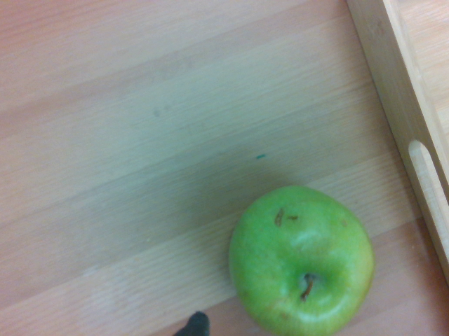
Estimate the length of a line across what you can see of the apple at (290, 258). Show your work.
Physical size ≈ 6.1 cm
Edges: (237, 224), (361, 303)
Size in pixels = √((361 − 237)² + (303 − 224)²) = 147 px
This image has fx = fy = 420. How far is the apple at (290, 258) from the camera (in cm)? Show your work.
Depth = focal length × physical size / size in pixels = 420 × 6.1 / 147 = 17.4 cm
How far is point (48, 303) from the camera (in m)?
0.212
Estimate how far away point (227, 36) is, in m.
0.230
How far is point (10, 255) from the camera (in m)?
0.212
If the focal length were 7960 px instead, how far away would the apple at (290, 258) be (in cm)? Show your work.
Depth = focal length × physical size / size in pixels = 7960 × 6.1 / 147 = 330.3 cm
